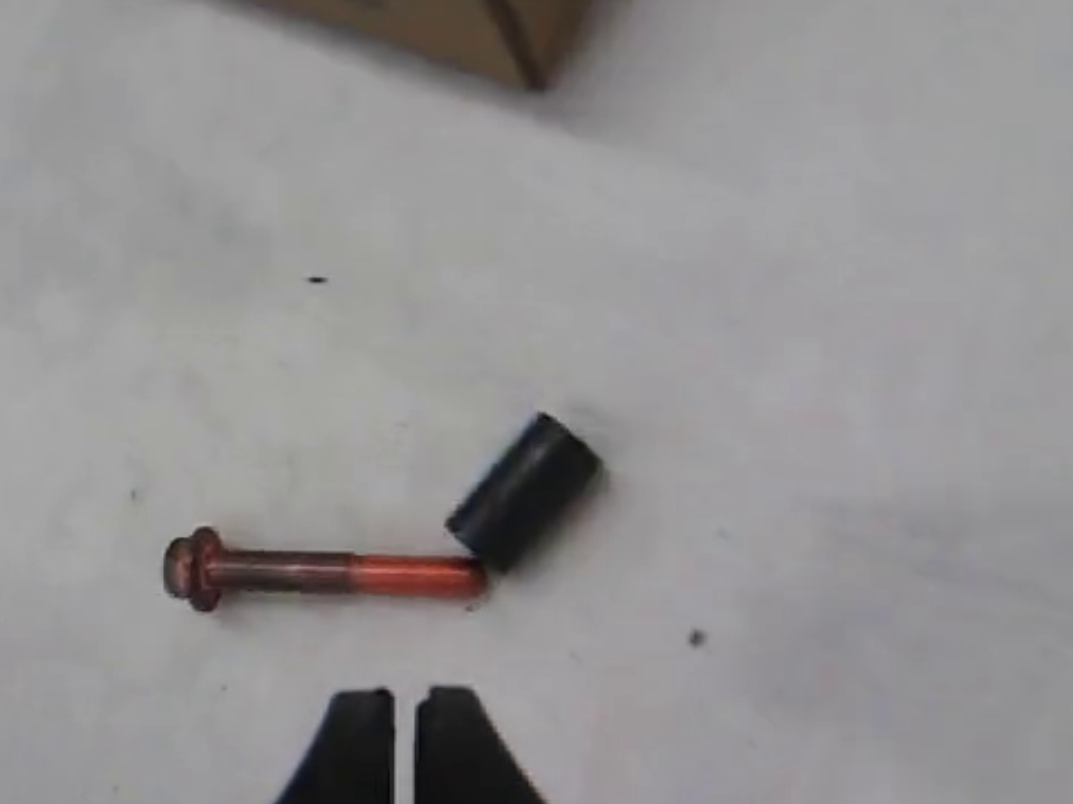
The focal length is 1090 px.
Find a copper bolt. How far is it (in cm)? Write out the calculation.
Location: (202, 567)
Edge pixels: (164, 568), (480, 568)
Size in pixels = 480 - 164 = 316 px
Real size ~ 6.8 cm
Distance from the camera = focal length * real size / size in pixels = 1090 * 6.8 / 316 = 23.5 cm
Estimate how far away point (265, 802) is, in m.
0.234
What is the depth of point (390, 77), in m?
0.262
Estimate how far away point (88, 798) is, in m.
0.244
